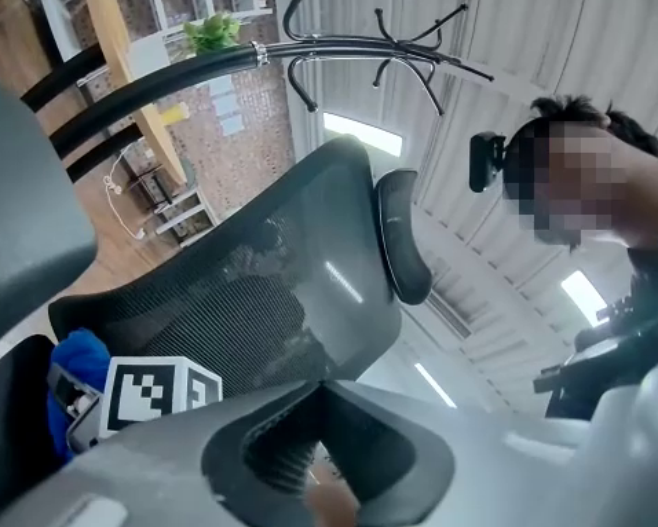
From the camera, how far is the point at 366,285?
40.0 centimetres

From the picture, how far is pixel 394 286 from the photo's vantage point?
0.47m

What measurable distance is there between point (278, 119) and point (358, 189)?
2.95 metres

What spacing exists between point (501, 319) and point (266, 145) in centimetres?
373.7

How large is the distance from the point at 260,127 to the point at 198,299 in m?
3.03

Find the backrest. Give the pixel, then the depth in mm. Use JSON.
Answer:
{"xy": [242, 303], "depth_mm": 223}

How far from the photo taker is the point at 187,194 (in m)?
2.21

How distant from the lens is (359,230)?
36.2 centimetres

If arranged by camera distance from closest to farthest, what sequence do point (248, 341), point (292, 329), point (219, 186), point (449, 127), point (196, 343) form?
point (196, 343)
point (248, 341)
point (292, 329)
point (449, 127)
point (219, 186)

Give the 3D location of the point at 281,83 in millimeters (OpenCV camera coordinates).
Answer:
(-573, -2347, 2177)

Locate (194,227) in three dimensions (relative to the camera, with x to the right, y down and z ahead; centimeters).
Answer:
(-183.1, -50.9, 251.0)

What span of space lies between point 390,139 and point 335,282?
1.70 meters

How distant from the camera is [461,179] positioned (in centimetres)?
174.8

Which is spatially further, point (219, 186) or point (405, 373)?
point (405, 373)

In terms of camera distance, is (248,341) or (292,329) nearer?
(248,341)

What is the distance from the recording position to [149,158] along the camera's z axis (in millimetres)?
1691

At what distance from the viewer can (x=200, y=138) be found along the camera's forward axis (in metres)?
2.05

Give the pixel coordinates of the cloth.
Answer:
(75,368)

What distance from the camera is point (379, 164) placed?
2488 mm
